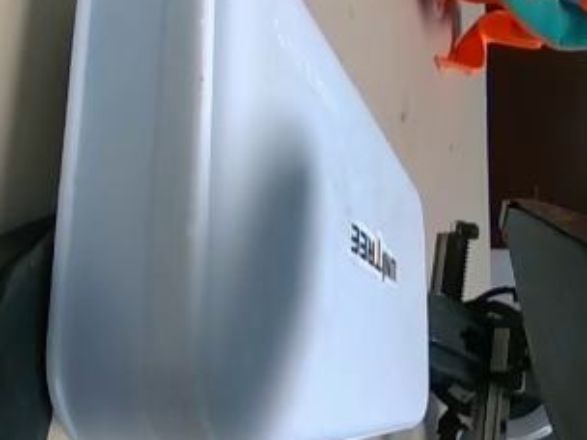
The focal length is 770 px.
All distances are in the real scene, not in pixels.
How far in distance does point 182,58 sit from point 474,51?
0.525 metres

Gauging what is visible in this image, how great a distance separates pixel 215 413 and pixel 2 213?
4.9 centimetres

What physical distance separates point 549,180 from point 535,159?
0.077m

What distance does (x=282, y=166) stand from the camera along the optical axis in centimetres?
13.4

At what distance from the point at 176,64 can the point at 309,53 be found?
0.160 ft

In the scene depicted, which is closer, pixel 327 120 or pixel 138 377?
pixel 138 377

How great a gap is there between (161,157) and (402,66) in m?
0.341

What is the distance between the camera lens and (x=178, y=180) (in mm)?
106

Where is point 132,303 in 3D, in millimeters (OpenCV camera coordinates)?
(-22, 12, 104)

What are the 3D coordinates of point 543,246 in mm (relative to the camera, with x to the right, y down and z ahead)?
(37, 4, 117)

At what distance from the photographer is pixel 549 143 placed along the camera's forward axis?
2.426m

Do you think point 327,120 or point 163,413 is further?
point 327,120

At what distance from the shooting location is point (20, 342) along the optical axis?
0.318 ft

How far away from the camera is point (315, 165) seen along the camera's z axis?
15.3 cm

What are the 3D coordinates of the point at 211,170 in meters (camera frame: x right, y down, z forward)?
(-0.012, -0.007, 0.108)

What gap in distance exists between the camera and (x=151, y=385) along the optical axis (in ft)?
0.334

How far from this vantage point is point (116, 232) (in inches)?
4.19

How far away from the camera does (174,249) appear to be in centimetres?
10.4

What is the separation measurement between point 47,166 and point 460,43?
0.523m

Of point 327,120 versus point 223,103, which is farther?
point 327,120

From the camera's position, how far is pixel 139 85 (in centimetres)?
11.1
